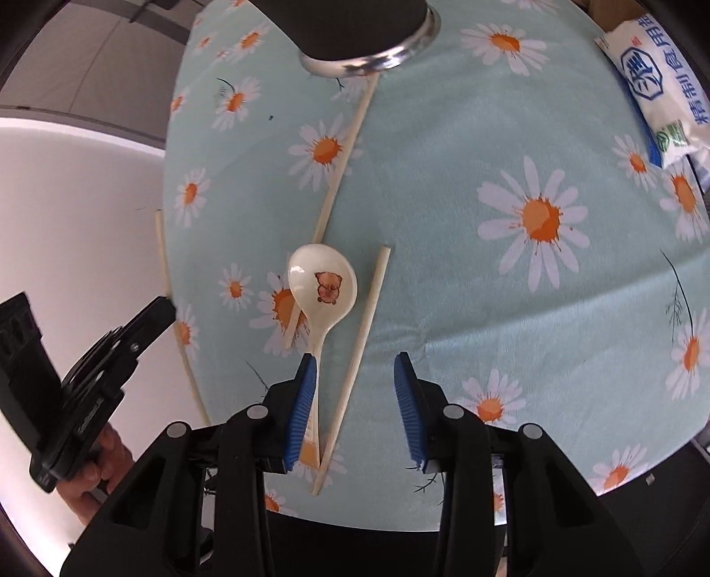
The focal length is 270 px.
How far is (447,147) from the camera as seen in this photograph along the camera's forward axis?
12.8cm

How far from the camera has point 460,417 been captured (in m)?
0.07

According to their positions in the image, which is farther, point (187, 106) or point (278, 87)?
point (187, 106)

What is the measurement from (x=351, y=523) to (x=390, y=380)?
140 mm

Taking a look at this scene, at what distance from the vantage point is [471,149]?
123 millimetres

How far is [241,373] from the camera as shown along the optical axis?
194 mm

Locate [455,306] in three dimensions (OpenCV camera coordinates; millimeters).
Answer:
(53, 6, 132)

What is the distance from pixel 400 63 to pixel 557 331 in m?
0.19

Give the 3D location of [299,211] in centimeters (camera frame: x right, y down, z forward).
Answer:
(-3.4, -5.3, 16.7)

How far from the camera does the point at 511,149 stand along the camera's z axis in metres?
0.11

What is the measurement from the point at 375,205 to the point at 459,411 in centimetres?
11.4

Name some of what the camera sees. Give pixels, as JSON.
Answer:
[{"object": "blown-out white wall", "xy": [80, 187]}]

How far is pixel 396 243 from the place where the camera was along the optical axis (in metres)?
0.14

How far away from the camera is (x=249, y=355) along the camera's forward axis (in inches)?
7.46

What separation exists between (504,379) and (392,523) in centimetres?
13.8

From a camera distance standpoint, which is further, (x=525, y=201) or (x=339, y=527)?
(x=339, y=527)

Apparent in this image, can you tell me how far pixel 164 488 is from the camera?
1.75 inches

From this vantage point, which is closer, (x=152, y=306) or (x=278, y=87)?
(x=152, y=306)
